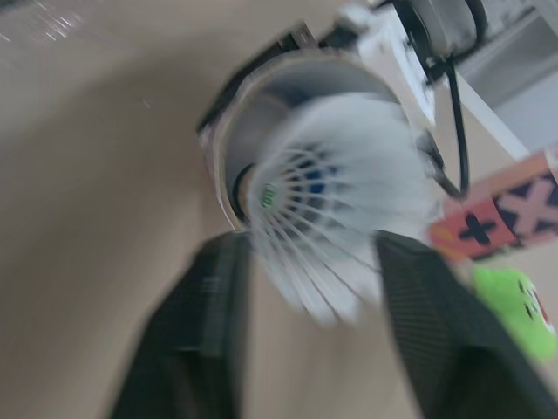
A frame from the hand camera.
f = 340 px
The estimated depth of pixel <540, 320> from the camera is 13.5 inches.
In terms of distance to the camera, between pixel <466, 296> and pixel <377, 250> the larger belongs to pixel <377, 250>.
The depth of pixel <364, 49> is 6.5 inches.
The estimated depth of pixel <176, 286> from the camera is 2.7 inches.
